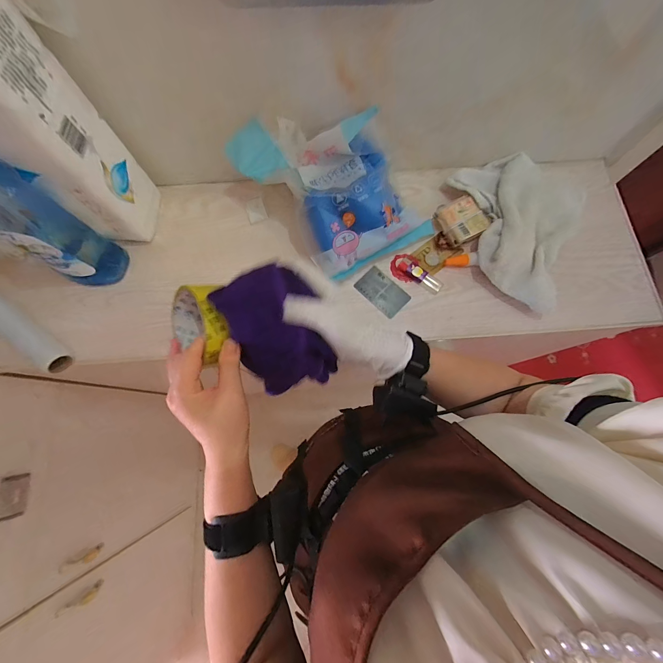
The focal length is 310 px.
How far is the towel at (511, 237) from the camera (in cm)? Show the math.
Endpoints: (523, 153), (524, 305)
Actual size ≈ 26.0 cm
Size in pixels = √((524 - 523)² + (305 - 153)²) = 152 px
Depth = focal length × actual size / size in pixels = 310 × 26.0 / 152 = 53.0 cm
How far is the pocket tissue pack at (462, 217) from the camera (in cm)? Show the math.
Endpoints: (440, 232), (478, 206)
Actual size ≈ 8.0 cm
Size in pixels = √((478 - 440)² + (232 - 206)²) = 46 px
Depth = focal length × actual size / size in pixels = 310 × 8.0 / 46 = 53.9 cm
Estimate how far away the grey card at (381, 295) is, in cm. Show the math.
Endpoints: (363, 274), (401, 309)
Actual size ≈ 8.8 cm
Size in pixels = √((401 - 363)² + (309 - 274)²) = 52 px
Depth = focal length × actual size / size in pixels = 310 × 8.8 / 52 = 52.5 cm
